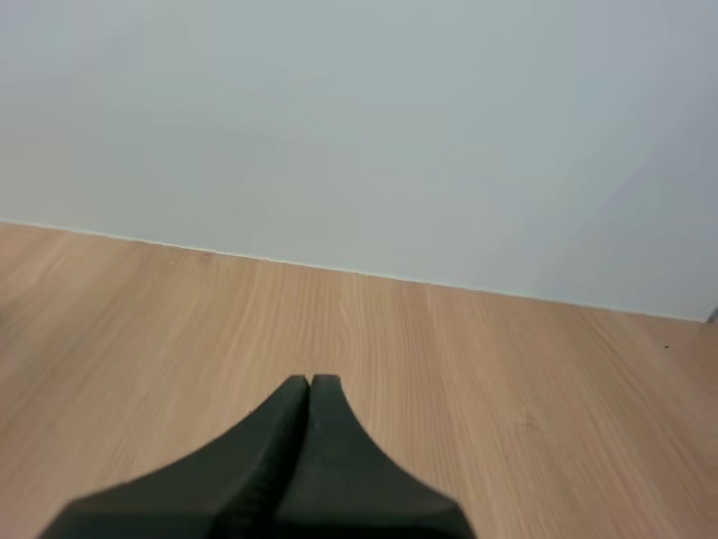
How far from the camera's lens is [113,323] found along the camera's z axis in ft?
1.041

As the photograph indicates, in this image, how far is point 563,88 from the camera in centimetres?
34.2

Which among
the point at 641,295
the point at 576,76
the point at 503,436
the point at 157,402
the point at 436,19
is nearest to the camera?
the point at 157,402

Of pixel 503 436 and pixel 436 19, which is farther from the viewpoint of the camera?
pixel 436 19

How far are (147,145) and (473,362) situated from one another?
327 mm

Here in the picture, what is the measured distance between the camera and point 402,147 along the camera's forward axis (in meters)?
0.367

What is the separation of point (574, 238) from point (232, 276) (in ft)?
1.067

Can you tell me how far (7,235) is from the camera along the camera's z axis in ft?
1.269

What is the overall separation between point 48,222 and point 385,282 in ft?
1.064

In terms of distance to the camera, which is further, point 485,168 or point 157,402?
point 485,168

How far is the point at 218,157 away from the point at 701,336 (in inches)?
20.18

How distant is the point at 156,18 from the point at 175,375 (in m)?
0.256

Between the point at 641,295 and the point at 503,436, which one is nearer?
the point at 503,436

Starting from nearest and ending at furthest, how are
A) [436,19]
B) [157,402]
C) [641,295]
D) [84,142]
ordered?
[157,402] < [436,19] < [84,142] < [641,295]

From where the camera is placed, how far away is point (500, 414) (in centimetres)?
30.9

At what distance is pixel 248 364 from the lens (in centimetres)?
30.7

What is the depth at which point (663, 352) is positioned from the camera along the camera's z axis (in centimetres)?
41.3

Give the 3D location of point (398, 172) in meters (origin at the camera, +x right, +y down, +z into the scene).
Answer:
(0.032, -0.089, 0.380)

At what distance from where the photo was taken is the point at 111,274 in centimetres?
36.5

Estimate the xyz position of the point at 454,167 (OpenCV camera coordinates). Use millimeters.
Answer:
(81, -92, 378)

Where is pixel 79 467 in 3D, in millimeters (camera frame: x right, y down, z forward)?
(-148, 101, 225)

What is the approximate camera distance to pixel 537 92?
0.343 m

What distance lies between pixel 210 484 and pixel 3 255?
1.368 feet
